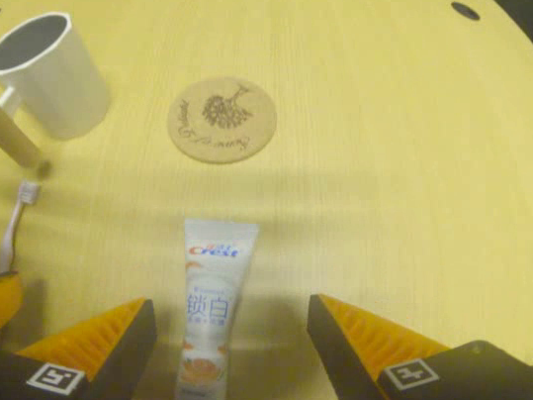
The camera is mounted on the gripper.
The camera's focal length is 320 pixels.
Q1. With x increasing toward the image's left edge, which of the white toothpaste tube or the white cup has the larger x?
A1. The white cup

Q2. Would lifting the white cup straight up in the picture leave it on the right side of the image?
A2. No

